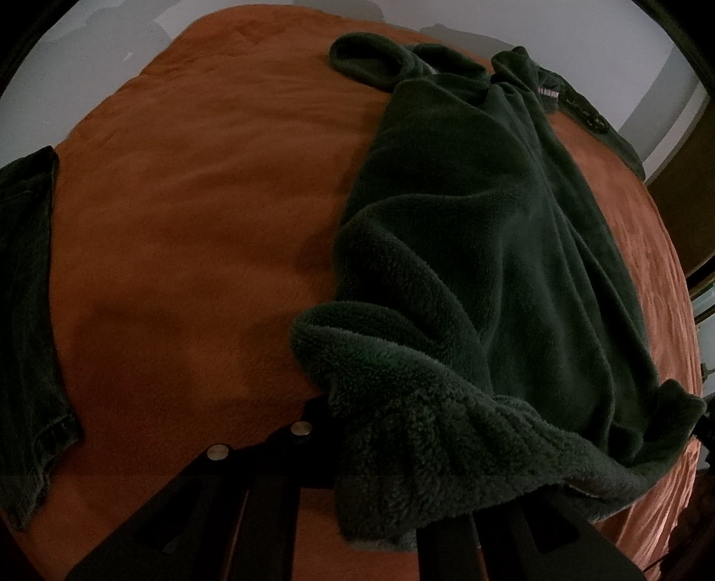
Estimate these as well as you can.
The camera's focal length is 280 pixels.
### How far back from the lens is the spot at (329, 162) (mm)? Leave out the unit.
245

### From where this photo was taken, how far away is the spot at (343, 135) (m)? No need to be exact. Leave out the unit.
0.27

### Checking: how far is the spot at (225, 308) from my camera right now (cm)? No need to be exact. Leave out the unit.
18

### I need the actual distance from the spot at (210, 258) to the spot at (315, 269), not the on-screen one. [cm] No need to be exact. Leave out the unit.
9

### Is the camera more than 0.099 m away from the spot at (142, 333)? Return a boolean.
true

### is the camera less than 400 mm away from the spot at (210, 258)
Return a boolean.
true

